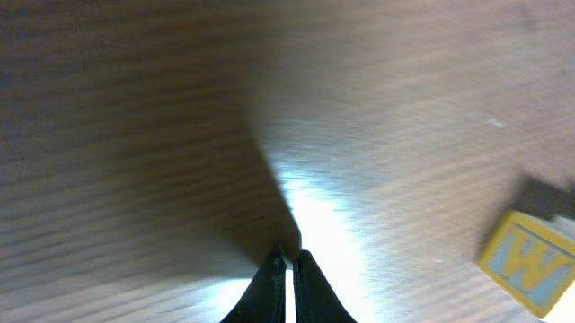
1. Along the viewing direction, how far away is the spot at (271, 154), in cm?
8.2
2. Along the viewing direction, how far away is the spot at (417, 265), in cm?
11.9
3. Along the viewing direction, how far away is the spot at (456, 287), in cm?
13.3
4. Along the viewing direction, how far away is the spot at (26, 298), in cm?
7.7
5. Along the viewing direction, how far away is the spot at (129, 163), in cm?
7.2
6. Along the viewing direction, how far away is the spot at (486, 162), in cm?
10.8
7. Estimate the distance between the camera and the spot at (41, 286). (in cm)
7.7
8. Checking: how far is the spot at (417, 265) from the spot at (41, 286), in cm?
12.6
